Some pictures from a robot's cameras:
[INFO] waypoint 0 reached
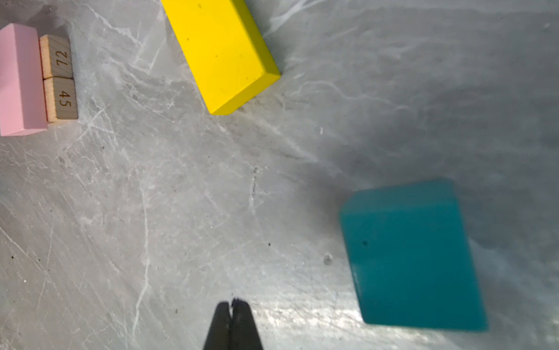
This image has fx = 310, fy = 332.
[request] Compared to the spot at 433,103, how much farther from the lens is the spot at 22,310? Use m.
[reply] ~0.132 m
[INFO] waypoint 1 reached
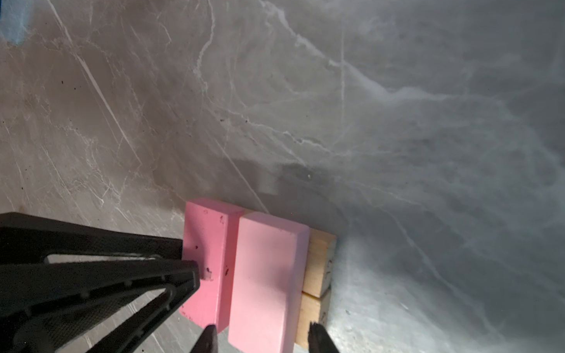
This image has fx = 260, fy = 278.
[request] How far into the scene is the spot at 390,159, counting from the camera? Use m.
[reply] ~0.114 m
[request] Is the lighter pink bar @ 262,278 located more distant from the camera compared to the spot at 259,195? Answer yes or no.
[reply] No
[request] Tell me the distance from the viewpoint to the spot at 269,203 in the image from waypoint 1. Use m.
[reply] ~0.143 m
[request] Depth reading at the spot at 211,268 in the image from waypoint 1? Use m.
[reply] ~0.126 m
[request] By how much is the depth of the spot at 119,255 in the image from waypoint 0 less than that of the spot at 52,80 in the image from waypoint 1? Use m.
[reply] 0.082 m
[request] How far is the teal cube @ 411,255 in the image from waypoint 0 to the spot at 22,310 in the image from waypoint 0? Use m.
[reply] ~0.300 m
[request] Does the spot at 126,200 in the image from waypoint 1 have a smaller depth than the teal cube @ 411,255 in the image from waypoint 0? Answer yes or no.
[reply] No
